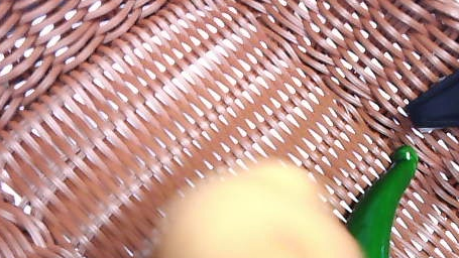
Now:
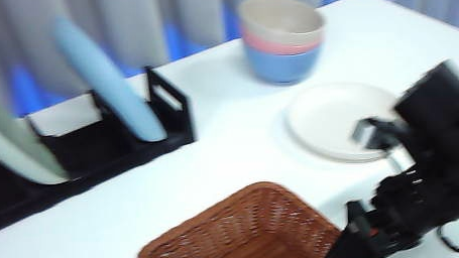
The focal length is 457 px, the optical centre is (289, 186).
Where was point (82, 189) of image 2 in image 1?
out of view
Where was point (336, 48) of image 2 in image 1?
out of view
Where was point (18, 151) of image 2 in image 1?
out of view
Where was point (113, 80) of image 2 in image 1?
out of view
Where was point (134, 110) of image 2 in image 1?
out of view
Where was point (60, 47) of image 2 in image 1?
out of view
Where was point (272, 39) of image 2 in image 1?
out of view
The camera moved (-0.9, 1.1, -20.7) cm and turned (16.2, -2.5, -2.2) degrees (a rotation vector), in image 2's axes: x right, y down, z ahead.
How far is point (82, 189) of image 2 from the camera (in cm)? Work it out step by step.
Same point in image 1: out of view, so can't triangulate
Depth by eye ≈ 62.5 cm
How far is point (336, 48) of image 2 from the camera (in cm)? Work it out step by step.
Same point in image 1: out of view, so can't triangulate
Depth by eye ≈ 96.3 cm
